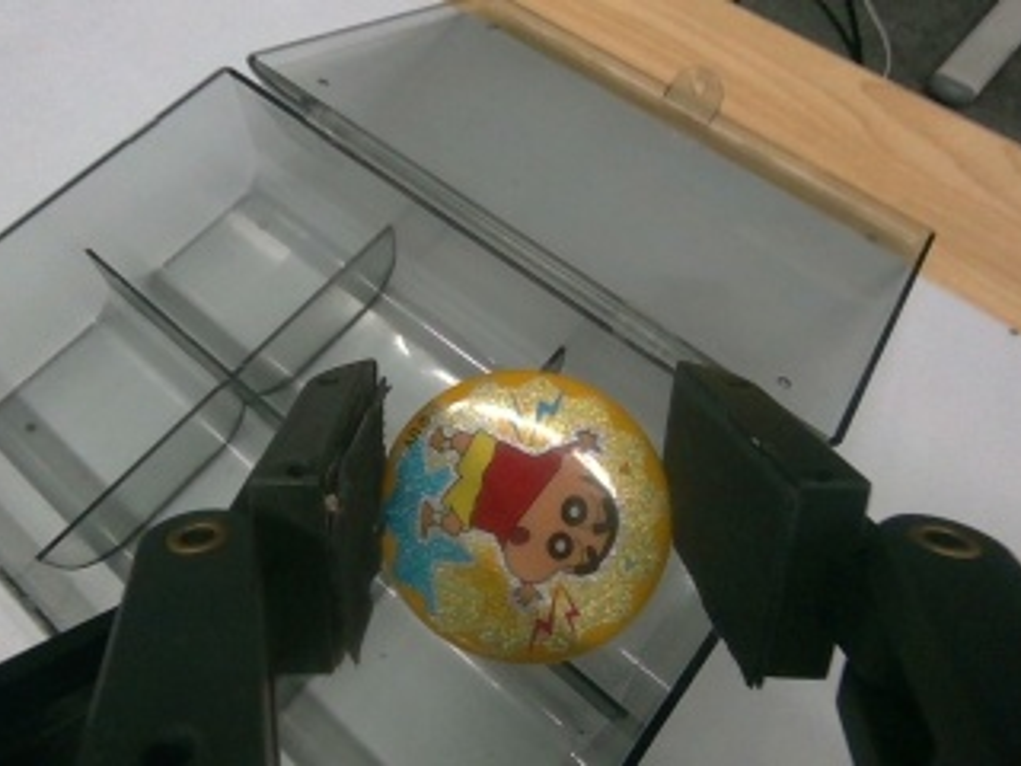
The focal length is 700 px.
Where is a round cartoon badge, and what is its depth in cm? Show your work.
Location: (528, 534)
Edges: (526, 371), (526, 659)
Span in the image = 659 − 371 = 288 px
Actual span ≈ 3.6 cm
Depth = focal length × actual span / span in the image = 700 × 3.6 / 288 = 8.8 cm
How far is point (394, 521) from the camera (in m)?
0.09
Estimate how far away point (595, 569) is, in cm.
8.1
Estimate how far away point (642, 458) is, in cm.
8.8
